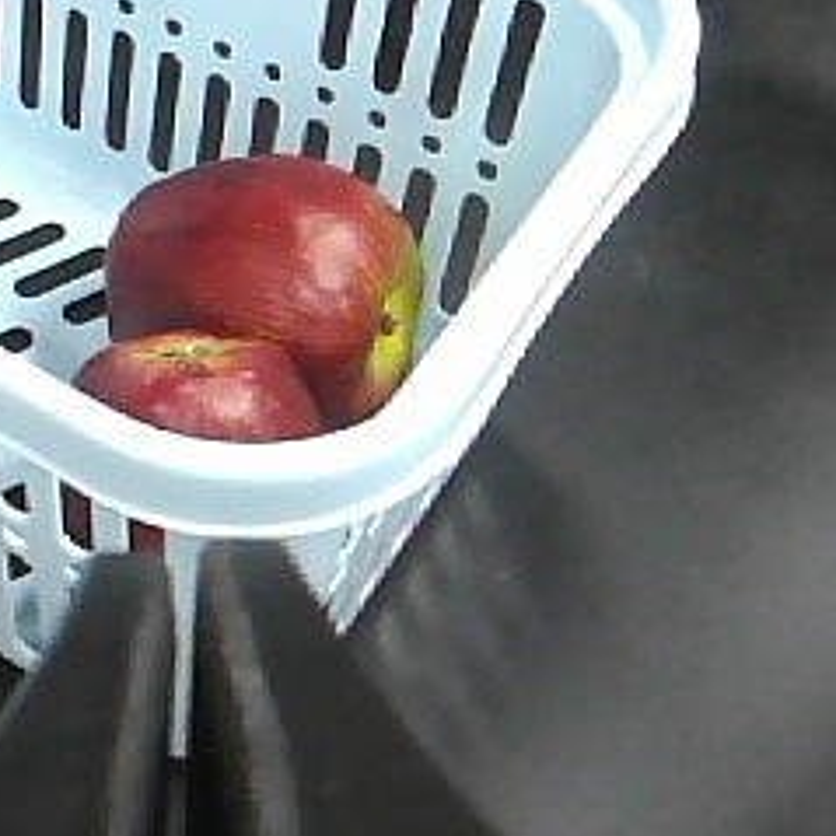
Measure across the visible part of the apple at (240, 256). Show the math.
Physical size ≈ 8.1 cm
Endpoints: (126, 209), (413, 329)
Apparent size = √((413 − 126)² + (329 − 209)²) = 311 px
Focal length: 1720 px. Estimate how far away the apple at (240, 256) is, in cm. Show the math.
Depth = focal length × physical size / apparent size = 1720 × 8.1 / 311 = 44.8 cm
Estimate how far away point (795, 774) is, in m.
0.418
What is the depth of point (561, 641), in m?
0.440
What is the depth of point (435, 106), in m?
0.482
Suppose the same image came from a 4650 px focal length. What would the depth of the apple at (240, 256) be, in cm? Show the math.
Depth = focal length × physical size / apparent size = 4650 × 8.1 / 311 = 121.1 cm
